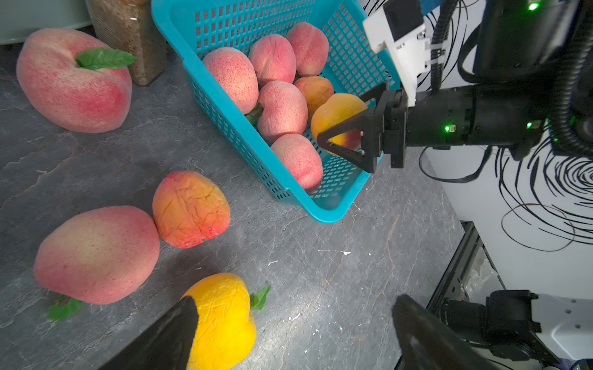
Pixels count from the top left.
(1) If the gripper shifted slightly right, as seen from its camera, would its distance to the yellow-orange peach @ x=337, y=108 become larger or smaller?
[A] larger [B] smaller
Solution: [B]
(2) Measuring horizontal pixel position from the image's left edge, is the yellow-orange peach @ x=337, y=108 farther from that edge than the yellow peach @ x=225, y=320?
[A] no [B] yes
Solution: [B]
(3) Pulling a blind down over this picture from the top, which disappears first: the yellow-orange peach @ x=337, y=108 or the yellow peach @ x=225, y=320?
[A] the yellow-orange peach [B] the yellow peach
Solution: [A]
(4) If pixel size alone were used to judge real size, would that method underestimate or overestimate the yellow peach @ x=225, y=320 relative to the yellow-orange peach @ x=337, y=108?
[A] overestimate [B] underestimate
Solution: [A]
